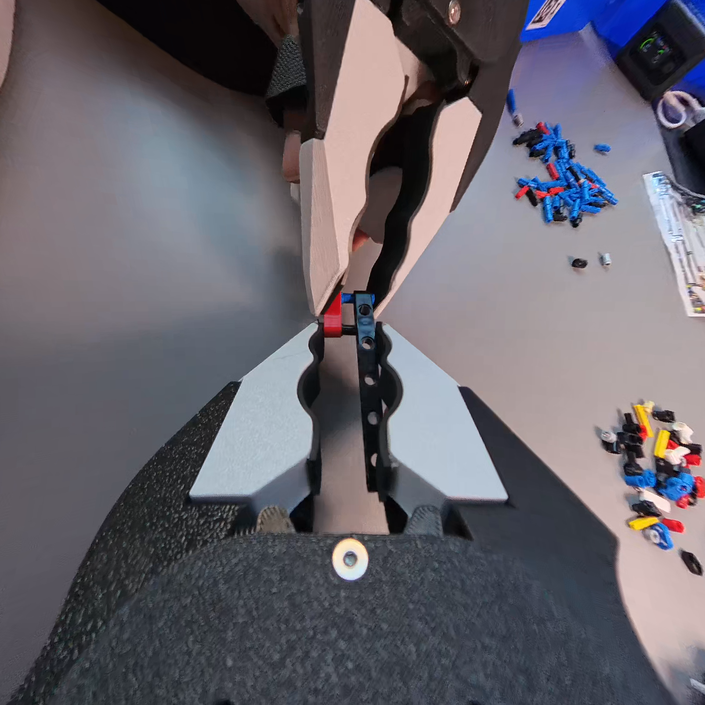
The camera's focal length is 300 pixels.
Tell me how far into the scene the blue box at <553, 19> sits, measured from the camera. About 30.4 cm
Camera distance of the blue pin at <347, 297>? About 13.5 cm
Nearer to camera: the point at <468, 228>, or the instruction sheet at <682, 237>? The point at <468, 228>
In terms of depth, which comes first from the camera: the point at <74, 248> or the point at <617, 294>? The point at <74, 248>
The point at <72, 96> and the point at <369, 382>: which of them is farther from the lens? The point at <72, 96>
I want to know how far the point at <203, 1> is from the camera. About 17.2 cm
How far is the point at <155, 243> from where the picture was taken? About 14.8 cm
